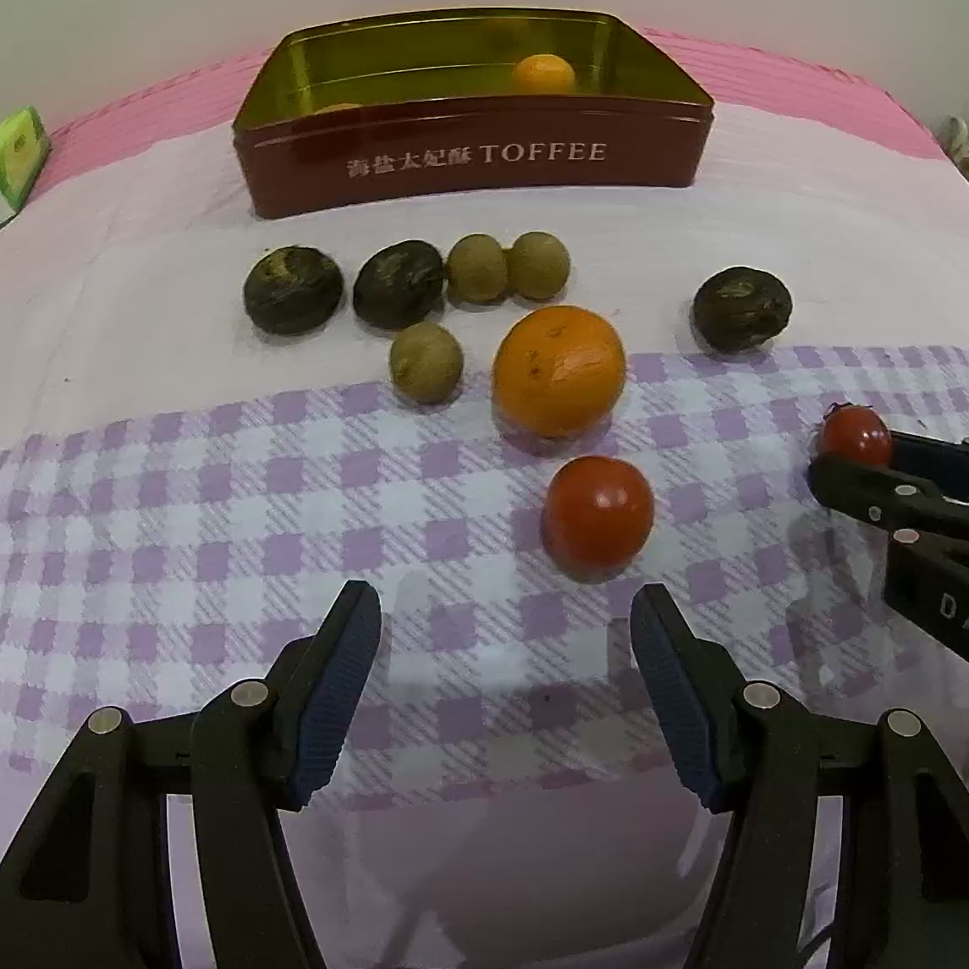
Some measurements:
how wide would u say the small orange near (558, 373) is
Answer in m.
Roughly 0.039 meters
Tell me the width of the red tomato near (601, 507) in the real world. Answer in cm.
Roughly 3.0 centimeters
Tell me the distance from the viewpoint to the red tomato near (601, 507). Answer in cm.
Roughly 13.6 centimeters
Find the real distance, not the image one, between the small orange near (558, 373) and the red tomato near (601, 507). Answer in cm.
Roughly 4.0 centimeters
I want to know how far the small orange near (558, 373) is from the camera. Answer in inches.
Roughly 5.8 inches
